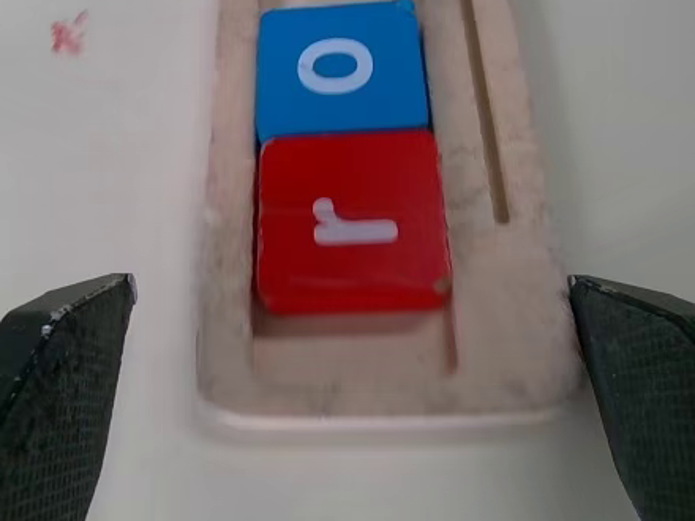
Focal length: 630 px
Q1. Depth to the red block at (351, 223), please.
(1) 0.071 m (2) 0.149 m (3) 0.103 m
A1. (3)

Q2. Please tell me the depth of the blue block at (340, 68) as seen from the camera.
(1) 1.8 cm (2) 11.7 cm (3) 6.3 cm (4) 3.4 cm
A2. (2)

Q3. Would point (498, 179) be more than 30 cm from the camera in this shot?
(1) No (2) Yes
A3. (1)

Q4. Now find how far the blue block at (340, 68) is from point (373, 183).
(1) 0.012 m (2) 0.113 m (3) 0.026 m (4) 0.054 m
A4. (3)

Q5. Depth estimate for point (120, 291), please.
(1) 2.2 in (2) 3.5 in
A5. (2)

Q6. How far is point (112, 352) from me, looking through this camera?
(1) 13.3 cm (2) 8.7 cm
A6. (2)

